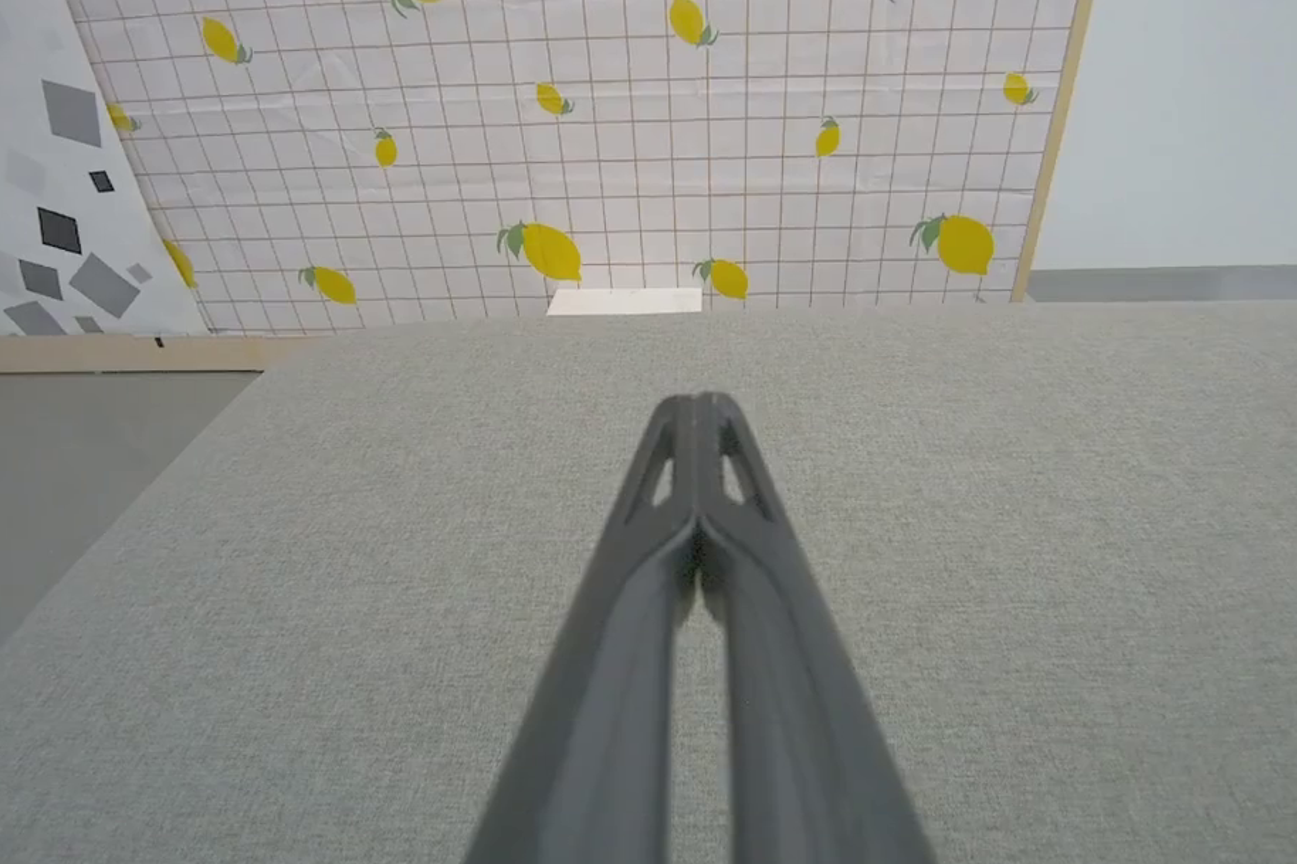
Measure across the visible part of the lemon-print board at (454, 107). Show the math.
Physical size: about 123.7 cm
Edges: (108, 107), (1063, 107)
Size in the image = 1063 - 108 = 955 px
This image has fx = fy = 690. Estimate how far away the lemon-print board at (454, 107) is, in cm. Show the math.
Distance = focal length * physical size / size in the image = 690 * 123.7 / 955 = 89.4 cm
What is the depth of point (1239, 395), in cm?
37.1
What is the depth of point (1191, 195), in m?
1.098
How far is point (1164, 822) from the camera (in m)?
0.201
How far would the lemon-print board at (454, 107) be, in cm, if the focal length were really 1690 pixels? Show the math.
Distance = focal length * physical size / size in the image = 1690 * 123.7 / 955 = 218.9 cm
